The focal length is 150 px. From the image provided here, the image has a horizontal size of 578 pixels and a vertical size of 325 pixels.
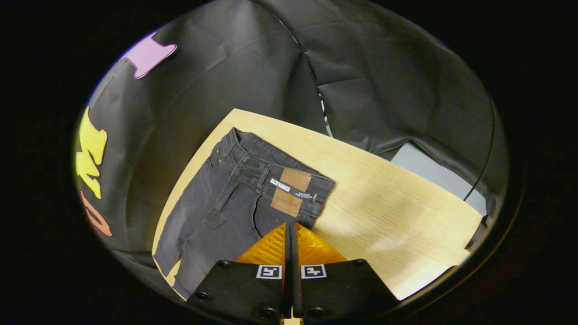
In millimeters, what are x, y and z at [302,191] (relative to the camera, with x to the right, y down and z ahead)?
(14, 31, 156)

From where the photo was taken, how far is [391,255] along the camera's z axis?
0.09 metres

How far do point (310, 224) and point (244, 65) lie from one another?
48.5 centimetres

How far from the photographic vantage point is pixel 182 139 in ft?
1.05

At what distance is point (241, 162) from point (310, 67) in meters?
0.59

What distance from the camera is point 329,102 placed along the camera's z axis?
27.30 inches

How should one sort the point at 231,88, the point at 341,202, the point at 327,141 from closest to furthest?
1. the point at 341,202
2. the point at 327,141
3. the point at 231,88

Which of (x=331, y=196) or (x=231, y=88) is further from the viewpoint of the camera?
(x=231, y=88)

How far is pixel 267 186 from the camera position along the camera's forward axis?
185mm

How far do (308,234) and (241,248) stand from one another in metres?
0.11

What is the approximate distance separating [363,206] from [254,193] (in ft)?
0.45

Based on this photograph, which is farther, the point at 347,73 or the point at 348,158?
the point at 347,73

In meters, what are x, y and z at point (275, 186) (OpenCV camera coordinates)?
(-0.018, 0.029, 0.178)

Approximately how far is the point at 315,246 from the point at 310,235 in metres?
0.02

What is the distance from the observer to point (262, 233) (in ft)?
0.51

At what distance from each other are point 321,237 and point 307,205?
42mm

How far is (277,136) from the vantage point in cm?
23.6

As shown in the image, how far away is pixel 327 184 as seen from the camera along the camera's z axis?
0.477 ft

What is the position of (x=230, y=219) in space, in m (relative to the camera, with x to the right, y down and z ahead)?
(-0.087, 0.089, 0.187)

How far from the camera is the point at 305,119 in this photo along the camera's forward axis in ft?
2.35

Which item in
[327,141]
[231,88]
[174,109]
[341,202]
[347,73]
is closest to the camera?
[341,202]

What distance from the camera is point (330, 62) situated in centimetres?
47.2
